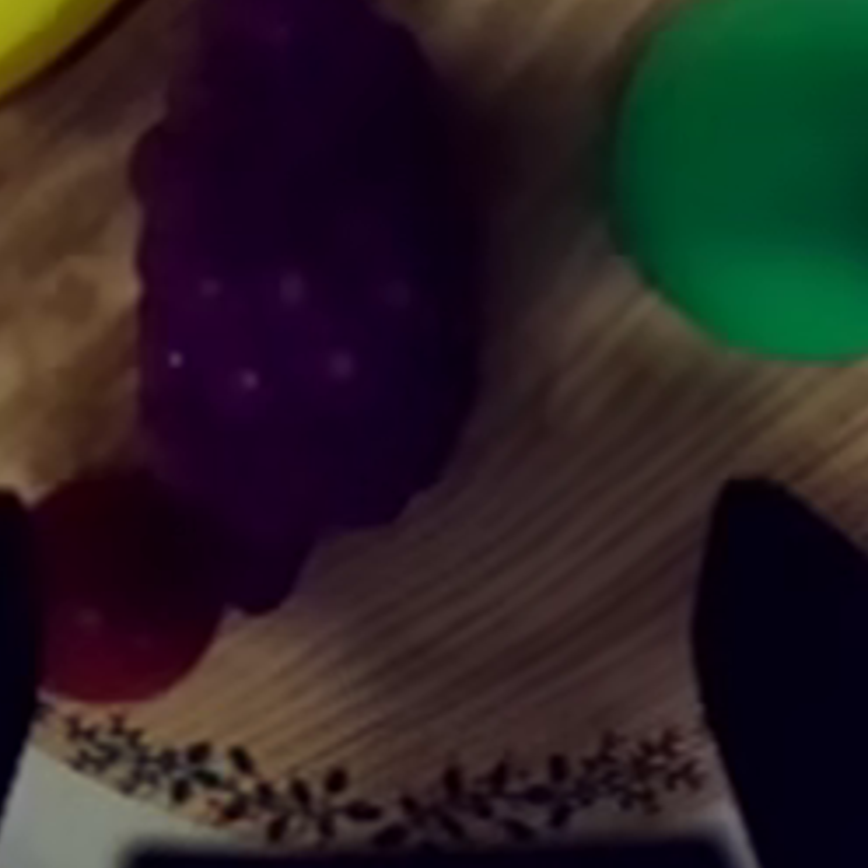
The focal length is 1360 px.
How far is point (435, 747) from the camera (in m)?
0.303
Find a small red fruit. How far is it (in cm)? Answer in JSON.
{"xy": [120, 540], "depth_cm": 27.6}
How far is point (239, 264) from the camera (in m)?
0.233
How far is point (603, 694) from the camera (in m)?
0.290
